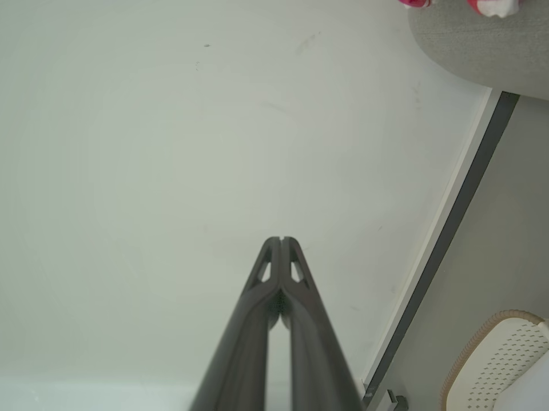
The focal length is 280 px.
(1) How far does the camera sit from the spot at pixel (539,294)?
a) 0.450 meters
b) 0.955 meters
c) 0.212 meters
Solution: a) 0.450 meters
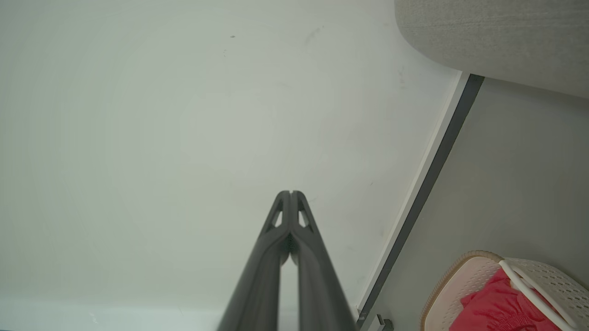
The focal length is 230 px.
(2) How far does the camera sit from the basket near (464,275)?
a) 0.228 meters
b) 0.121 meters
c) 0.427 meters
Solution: c) 0.427 meters
